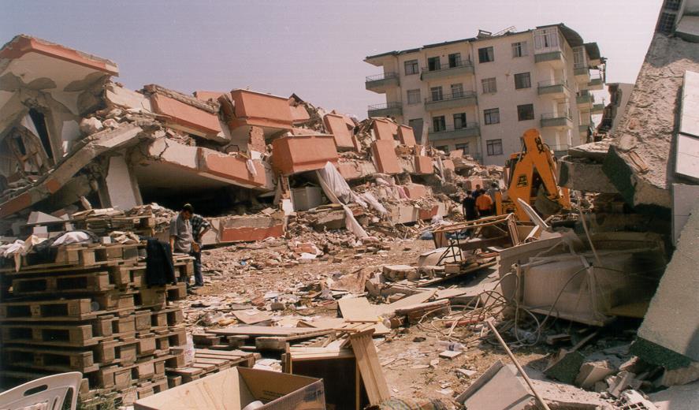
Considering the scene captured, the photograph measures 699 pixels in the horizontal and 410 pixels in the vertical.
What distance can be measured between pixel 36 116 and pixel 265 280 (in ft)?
23.7

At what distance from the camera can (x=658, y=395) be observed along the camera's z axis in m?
4.21

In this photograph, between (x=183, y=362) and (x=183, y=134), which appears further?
(x=183, y=134)

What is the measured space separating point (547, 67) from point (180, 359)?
44366mm

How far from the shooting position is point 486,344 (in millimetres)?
6199

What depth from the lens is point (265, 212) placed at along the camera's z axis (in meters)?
16.8

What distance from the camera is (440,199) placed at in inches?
1080

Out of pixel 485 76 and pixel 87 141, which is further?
pixel 485 76

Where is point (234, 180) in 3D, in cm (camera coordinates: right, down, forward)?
(-327, -71, 1633)

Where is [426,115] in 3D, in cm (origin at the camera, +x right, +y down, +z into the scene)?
(647, -749, 4809)

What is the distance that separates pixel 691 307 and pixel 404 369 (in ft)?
8.80

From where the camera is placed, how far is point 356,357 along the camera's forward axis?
4.37 metres

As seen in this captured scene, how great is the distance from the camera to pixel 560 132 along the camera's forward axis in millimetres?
45500

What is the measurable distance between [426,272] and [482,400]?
571cm

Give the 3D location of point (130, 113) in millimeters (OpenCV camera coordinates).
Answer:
(-5344, -2220, 14000)

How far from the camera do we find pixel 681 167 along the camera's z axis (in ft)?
18.3

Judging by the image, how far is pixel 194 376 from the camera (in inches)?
212

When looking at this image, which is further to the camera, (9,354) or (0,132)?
(0,132)

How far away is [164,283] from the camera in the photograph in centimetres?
552

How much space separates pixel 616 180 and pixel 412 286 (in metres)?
4.07

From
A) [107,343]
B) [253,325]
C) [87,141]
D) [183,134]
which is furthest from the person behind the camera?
[183,134]

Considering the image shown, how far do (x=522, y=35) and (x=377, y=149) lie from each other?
86.0 ft

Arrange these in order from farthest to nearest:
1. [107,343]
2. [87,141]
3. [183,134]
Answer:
[183,134], [87,141], [107,343]
